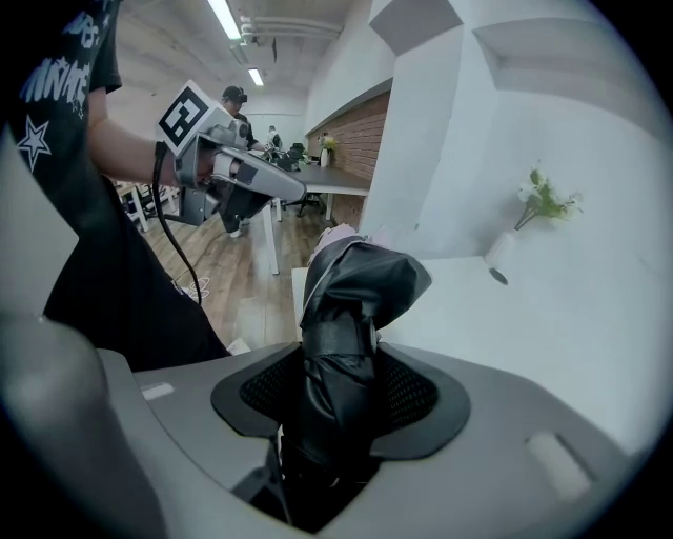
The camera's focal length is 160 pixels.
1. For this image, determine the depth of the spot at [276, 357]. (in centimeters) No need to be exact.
Somewhere near 8 centimeters.
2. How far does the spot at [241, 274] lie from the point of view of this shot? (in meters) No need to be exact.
I'd say 1.23 meters.
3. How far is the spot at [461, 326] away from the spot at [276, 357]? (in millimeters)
I get 250 millimeters.
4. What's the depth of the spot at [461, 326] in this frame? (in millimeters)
About 194 millimeters.
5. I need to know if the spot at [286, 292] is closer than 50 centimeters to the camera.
no
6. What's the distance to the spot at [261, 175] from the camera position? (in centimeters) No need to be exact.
Depth: 14 centimeters.
